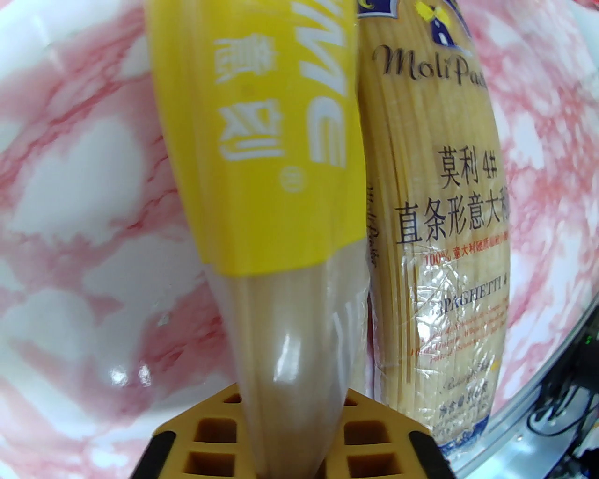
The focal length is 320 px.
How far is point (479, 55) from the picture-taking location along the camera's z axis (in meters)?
0.135

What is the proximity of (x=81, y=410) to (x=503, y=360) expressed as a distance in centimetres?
24.8

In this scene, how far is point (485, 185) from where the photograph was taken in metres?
0.104

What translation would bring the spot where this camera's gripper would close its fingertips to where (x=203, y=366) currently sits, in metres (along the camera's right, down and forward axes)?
(-0.027, 0.001, 0.016)

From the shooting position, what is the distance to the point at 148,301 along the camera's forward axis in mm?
100

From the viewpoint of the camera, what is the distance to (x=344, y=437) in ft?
0.223

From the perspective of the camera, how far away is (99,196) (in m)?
0.091

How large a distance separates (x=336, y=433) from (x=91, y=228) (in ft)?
0.319

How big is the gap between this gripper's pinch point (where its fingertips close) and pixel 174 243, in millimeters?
57

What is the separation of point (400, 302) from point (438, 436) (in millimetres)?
82

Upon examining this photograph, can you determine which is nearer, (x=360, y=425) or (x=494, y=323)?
(x=360, y=425)

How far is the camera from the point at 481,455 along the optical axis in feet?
0.618

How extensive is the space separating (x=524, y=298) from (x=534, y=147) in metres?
0.104

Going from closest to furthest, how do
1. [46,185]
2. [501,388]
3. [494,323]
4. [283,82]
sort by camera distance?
[283,82]
[46,185]
[494,323]
[501,388]

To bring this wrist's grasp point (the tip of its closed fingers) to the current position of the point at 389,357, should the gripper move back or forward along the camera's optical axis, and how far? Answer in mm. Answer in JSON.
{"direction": "forward", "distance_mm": 20}

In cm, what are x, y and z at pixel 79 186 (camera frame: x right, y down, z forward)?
(-7.2, -1.9, 8.8)

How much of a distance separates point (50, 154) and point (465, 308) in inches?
6.57

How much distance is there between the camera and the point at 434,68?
3.66 inches

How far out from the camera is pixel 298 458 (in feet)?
0.169

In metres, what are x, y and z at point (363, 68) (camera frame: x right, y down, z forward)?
(0.024, -0.058, 0.092)

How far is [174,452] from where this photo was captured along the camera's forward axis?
5.2 centimetres

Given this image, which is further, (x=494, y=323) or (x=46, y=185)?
(x=494, y=323)

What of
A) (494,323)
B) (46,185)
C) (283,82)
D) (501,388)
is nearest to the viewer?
(283,82)

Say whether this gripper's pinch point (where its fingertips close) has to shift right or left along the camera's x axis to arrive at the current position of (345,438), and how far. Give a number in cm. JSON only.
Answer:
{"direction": "right", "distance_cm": 1.9}

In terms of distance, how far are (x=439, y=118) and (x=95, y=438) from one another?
190 millimetres

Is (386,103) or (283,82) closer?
(283,82)

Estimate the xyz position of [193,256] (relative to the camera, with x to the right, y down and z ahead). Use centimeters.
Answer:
(-3.3, 0.5, 10.3)
